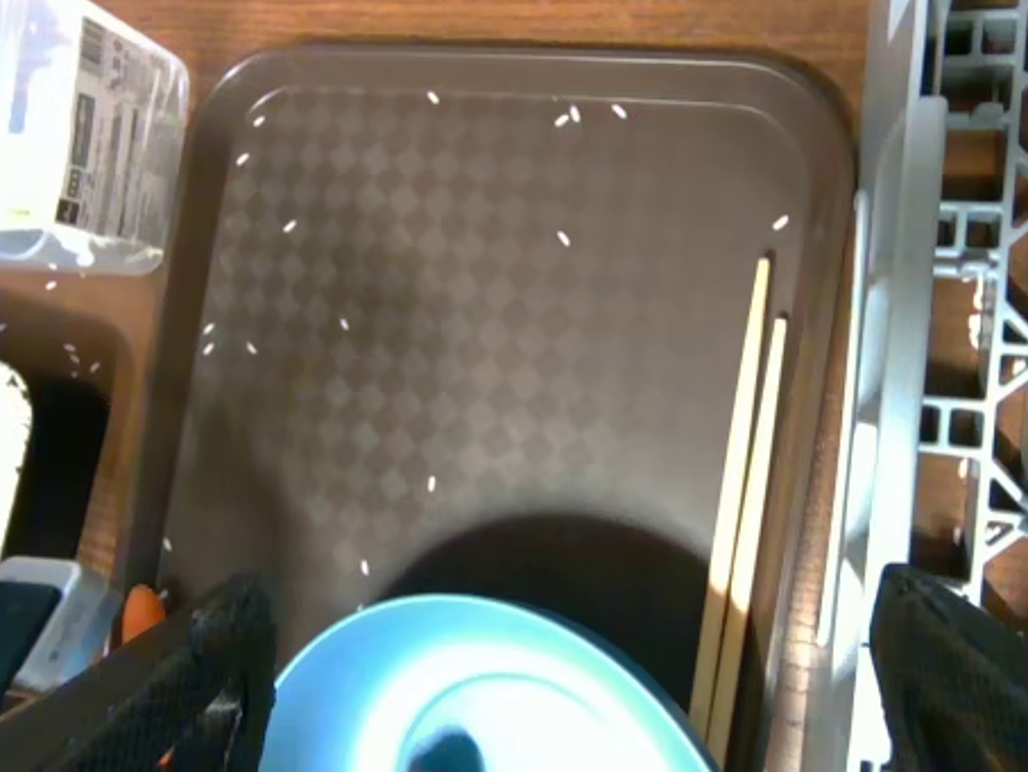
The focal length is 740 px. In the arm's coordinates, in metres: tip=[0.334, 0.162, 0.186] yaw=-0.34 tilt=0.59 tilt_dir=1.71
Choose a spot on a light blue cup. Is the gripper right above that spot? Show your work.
Light blue cup: at (447, 682)
Spot straight below the gripper: (728, 498)
Offset right in the image ≈ -0.113 m
Offset up in the image ≈ -0.078 m
Image right, in the arm's axes = (cos(yaw), sin(yaw)) = (cos(-0.34), sin(-0.34)) = (0.943, -0.333)
Image up, in the arm's axes = (-sin(yaw), cos(yaw)) = (0.333, 0.943)
Move = offset right * image right + offset up * image up = -0.113 * (0.943, -0.333) + (-0.078) * (0.333, 0.943) = (-0.133, -0.036) m
Goal = tip + move = (0.334, 0.162) + (-0.133, -0.036) = (0.201, 0.126) m
Distance to move = sqrt((-0.133)^2 + (-0.036)^2) = 0.138 m
Lined up (within 0.02 m)? 0.138 >= 0.02, so no
